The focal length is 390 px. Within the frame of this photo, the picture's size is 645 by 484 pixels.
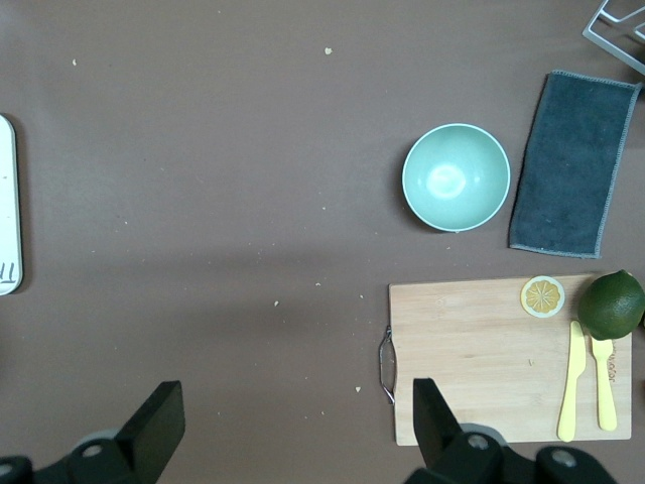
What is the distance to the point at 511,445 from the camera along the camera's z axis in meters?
0.55

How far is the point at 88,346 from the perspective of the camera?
1.905 feet

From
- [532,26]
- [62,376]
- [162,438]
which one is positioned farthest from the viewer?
[62,376]

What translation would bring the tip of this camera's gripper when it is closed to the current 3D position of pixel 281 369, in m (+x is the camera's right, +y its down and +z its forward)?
(-0.052, 0.125, 0.406)

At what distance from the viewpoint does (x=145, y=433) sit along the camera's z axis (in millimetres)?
117

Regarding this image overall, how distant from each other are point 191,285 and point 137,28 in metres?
0.37

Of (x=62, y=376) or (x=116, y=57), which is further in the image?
(x=62, y=376)

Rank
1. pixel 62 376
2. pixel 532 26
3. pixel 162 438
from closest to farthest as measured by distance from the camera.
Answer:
pixel 162 438 < pixel 532 26 < pixel 62 376

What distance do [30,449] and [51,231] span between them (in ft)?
1.12

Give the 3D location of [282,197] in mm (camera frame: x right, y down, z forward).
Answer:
(-59, -65, 547)

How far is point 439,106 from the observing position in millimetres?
527

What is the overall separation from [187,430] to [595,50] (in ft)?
2.58

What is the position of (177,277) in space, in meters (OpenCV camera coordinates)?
(-0.213, 0.050, 0.565)

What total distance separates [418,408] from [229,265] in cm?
45.4

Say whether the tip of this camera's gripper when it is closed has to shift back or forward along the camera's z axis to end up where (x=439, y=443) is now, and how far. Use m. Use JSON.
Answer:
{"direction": "back", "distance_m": 0.050}

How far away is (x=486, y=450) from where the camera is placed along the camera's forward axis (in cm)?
10.0

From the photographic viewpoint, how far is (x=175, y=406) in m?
0.14

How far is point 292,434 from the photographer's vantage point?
57.8 centimetres

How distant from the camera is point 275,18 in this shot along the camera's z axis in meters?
0.53

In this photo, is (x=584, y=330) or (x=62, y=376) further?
(x=62, y=376)

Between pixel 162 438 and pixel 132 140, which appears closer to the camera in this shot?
pixel 162 438

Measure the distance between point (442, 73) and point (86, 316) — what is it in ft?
2.03

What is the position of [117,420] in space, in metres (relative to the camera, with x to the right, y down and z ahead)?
(-0.316, 0.271, 0.590)

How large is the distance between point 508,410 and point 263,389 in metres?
0.35

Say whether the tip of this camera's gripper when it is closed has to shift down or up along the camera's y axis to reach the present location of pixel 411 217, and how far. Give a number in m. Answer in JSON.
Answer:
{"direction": "up", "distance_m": 0.096}

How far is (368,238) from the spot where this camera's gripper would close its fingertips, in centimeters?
39.6

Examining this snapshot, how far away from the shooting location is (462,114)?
0.53 m
